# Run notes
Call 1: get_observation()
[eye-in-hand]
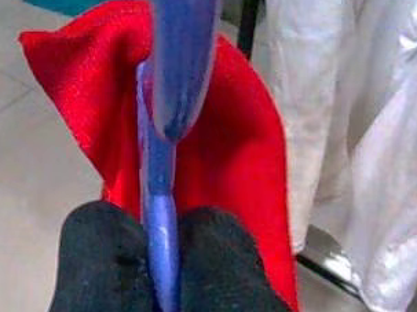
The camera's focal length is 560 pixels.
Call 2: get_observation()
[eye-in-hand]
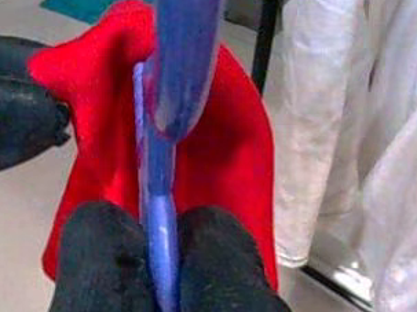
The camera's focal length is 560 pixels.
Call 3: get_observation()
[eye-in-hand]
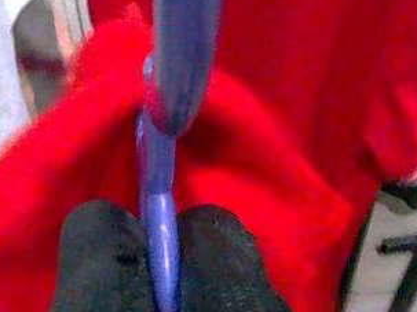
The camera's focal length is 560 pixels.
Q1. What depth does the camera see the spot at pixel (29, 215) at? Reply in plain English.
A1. Roughly 10.2 cm.

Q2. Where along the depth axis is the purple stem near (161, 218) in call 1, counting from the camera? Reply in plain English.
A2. The depth is 7.9 cm.

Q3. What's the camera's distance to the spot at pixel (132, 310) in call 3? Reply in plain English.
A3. It's roughly 6.4 cm from the lens.

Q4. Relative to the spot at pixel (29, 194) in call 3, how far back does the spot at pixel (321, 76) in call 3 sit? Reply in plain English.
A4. Just about 38.4 cm.

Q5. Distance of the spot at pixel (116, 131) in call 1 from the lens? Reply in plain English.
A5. About 11.7 cm from the camera.

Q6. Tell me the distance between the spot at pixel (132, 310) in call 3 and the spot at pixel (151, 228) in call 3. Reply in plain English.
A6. About 1.9 cm, straight-line.

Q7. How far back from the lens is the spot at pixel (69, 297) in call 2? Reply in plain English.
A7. 6.6 cm or so.

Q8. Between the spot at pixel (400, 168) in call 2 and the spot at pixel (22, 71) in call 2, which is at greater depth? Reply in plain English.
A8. The spot at pixel (400, 168) in call 2 is deeper.

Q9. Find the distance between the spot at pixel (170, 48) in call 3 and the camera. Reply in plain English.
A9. Looks like 6.2 cm.

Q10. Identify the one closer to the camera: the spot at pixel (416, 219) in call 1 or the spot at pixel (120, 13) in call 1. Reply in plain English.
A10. The spot at pixel (120, 13) in call 1, it seems.

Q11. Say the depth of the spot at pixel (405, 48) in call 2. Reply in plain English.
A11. Roughly 66.0 cm from the viewpoint.

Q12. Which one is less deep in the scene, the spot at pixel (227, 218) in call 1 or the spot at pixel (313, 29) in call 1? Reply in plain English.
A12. The spot at pixel (227, 218) in call 1 sits closer.

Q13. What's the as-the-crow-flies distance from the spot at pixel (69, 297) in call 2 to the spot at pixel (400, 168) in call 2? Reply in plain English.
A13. approx 66.5 cm

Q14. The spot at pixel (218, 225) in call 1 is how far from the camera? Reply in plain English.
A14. I'd estimate 8.1 cm.

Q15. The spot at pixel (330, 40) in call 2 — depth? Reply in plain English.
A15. It's roughly 52.9 cm from the lens.

